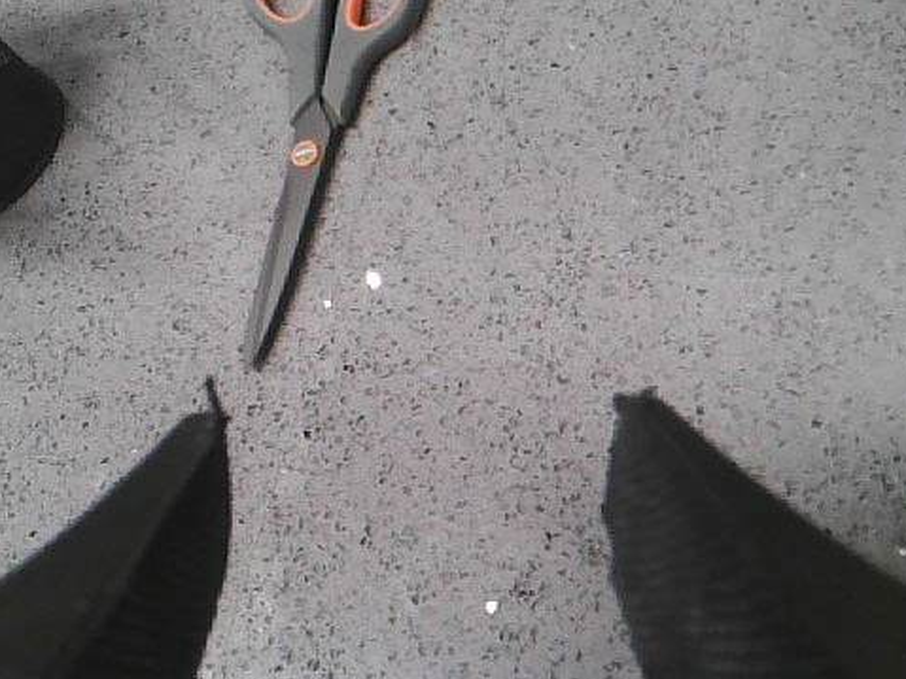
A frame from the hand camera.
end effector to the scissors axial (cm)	26
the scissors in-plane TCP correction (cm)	3 left and 1 up
